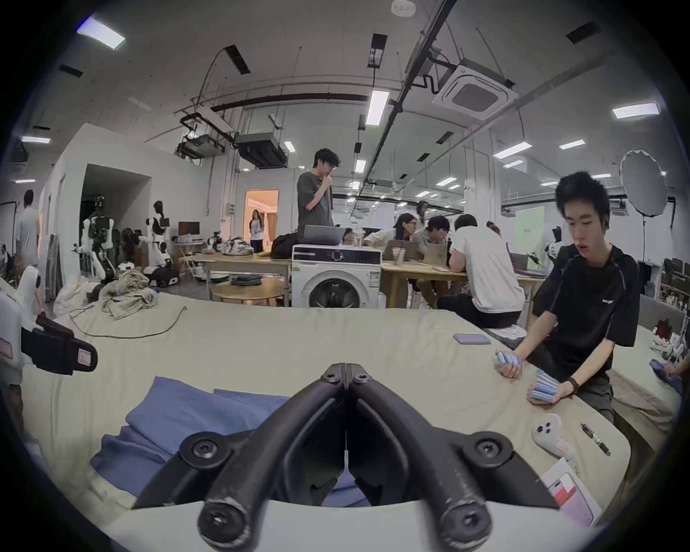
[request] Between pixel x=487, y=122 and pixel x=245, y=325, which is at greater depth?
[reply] Pixel x=487, y=122
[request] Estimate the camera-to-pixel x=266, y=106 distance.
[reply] 4.49m
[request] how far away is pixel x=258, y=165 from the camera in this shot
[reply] 5.30m
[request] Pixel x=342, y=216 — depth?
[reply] 7.89m
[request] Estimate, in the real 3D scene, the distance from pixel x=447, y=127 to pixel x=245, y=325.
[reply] 7.89m
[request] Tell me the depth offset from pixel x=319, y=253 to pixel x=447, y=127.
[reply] 3.86m
